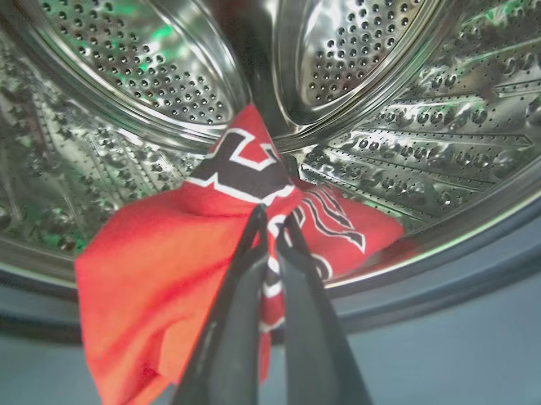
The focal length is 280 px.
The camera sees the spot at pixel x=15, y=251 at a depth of 15.2 cm.
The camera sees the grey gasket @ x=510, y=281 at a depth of 13.4 cm.
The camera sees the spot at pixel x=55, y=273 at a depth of 16.3 cm.
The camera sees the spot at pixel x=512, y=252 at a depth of 13.9 cm.
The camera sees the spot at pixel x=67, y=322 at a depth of 15.4 cm.
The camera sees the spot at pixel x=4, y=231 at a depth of 15.4 cm.
